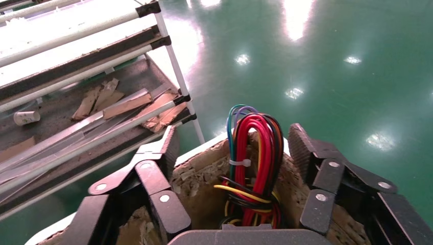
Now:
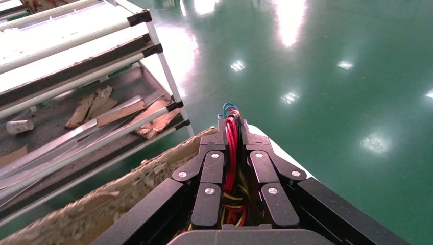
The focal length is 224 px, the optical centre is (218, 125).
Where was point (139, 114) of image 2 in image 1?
[145, 107]
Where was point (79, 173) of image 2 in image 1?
[86, 165]
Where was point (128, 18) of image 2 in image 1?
[137, 9]
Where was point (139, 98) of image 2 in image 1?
[146, 91]
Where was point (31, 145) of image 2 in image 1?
[38, 136]
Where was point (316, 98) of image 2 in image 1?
[324, 94]
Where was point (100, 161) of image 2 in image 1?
[106, 154]
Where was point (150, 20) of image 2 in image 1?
[159, 11]
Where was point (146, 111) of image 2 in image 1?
[153, 104]
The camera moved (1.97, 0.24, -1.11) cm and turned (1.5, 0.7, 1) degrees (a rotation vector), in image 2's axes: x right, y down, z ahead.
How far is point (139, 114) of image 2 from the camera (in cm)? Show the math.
In image 1: (145, 107)
Lens distortion: small
With the camera's turn undone = (145, 107) rotated by (-1.5, -0.7, -1) degrees = (142, 114)
Shift in x = 142 − 139 = 3 px, too small to triangulate
Depth ≈ 111.2 cm
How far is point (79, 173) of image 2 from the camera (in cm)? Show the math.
In image 1: (86, 165)
Lens distortion: small
With the camera's turn undone = (86, 165) rotated by (-1.5, -0.7, -1) degrees = (82, 174)
Shift in x = 82 − 79 = 3 px, too small to triangulate
Depth ≈ 92.7 cm
